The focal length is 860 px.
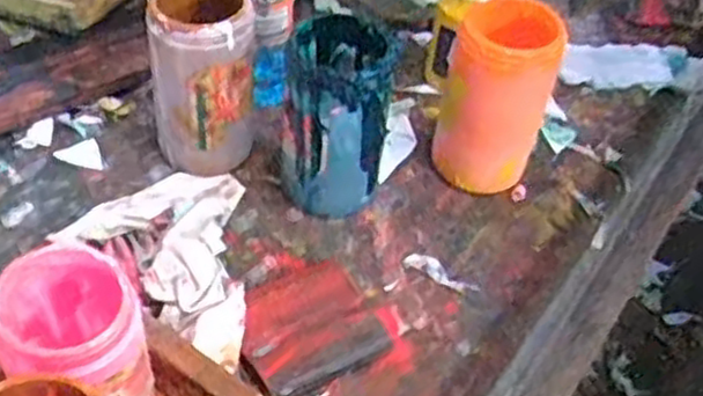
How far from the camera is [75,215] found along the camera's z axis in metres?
0.794

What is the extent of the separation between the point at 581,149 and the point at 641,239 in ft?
0.374

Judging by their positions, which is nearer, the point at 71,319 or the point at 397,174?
the point at 71,319

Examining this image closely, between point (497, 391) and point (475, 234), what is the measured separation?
0.527 feet

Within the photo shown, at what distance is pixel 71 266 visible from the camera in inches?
23.57

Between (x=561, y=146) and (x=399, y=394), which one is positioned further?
(x=561, y=146)

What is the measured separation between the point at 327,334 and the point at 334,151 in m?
0.165

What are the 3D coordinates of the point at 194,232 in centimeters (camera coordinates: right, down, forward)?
(-13.4, 3.0, 73.5)

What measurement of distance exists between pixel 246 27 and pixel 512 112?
26.0 centimetres

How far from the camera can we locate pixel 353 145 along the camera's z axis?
772 mm

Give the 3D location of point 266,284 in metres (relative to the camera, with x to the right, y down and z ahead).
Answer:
(-0.073, 0.075, 0.739)

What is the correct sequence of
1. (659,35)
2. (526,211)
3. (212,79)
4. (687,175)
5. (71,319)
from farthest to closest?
(659,35) > (687,175) > (526,211) > (212,79) > (71,319)

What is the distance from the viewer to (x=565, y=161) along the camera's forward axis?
92.8 centimetres

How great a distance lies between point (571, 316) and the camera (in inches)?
31.26

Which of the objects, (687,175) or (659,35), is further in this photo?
(659,35)

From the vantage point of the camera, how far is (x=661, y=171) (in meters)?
0.927

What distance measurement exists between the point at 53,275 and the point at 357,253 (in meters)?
0.299

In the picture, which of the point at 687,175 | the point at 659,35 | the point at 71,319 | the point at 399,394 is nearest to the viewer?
the point at 71,319

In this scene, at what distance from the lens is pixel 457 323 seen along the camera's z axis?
0.761 meters

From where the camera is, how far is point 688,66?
107.1 centimetres

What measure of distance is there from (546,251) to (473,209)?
0.083 metres

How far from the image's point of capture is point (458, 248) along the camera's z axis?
0.815 metres

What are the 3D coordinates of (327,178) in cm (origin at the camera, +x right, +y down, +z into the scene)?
(-2.2, -1.7, 78.6)
